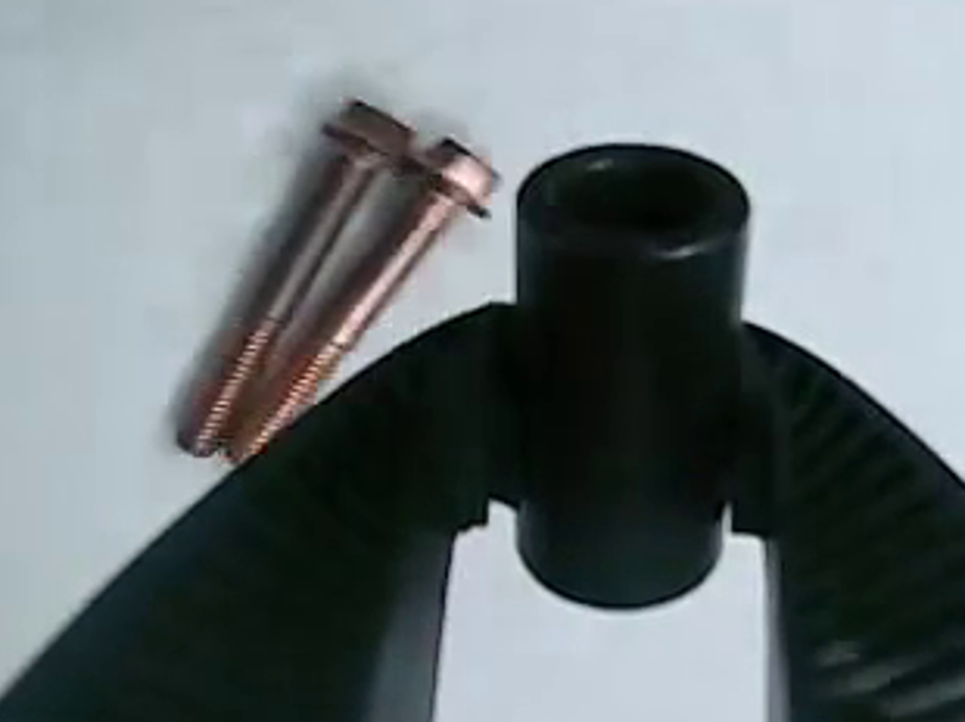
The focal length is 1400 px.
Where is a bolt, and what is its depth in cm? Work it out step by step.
Position in the image: (368, 141)
Opposite edges: (191, 412), (385, 112)
Size in pixels = √((385 − 191)² + (412 − 112)²) = 357 px
True size ≈ 6.7 cm
Depth = focal length × true size / size in pixels = 1400 × 6.7 / 357 = 26.3 cm
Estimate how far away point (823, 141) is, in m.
0.288
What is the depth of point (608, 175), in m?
0.129
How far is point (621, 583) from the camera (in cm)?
13.1
